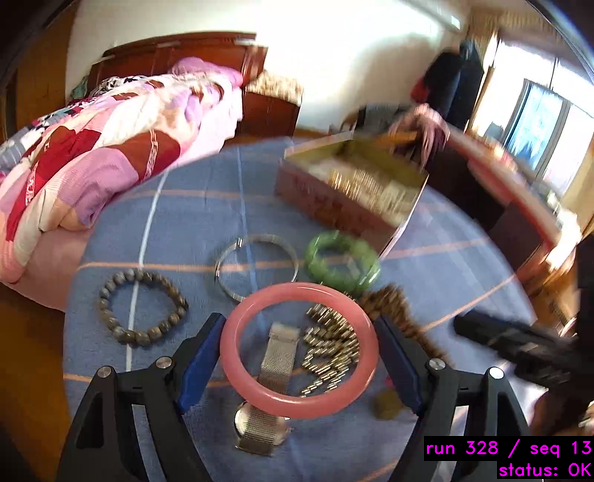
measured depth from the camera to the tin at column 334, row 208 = 218 mm
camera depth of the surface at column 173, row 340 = 117 mm
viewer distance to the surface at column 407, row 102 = 1974 mm
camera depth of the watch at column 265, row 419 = 93 mm
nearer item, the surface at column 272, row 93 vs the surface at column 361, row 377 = The surface at column 361, row 377
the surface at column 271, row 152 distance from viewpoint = 310 mm
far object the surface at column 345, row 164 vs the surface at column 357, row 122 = The surface at column 357, row 122
